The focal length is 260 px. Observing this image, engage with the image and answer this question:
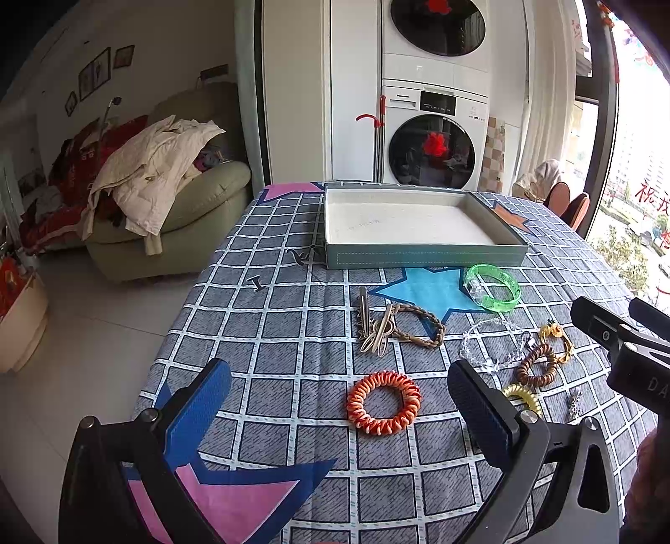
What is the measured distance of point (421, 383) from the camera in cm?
19.3

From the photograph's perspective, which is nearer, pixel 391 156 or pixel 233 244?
pixel 233 244

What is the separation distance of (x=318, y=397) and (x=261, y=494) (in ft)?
0.291

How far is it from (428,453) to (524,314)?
201 millimetres

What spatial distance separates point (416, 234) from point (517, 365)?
0.238 m

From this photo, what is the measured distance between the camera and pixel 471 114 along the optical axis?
102.0cm

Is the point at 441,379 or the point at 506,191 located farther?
the point at 506,191

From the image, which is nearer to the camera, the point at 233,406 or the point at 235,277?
the point at 233,406

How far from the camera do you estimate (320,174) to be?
3.613 ft

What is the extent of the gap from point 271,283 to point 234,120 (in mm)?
1216

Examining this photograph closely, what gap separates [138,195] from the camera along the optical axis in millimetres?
743

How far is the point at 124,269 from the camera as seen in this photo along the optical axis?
0.945 meters

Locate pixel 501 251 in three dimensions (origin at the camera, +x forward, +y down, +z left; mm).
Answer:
(298, -47, -221)

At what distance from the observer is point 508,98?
100.6 centimetres

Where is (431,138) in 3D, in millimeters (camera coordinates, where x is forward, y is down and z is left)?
(1147, -784, -500)

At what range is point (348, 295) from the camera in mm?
275

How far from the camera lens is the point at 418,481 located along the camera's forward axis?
0.131 meters

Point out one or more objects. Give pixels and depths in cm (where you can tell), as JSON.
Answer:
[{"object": "pale tiled floor", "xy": [84, 327]}, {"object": "washer", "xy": [433, 152], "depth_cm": 119.2}, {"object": "orange coil band", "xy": [383, 402]}, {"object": "white cabinet wall", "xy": [356, 92], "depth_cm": 106.3}, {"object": "red-handled mop", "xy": [379, 142], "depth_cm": 105.7}, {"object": "dryer", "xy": [438, 25]}]
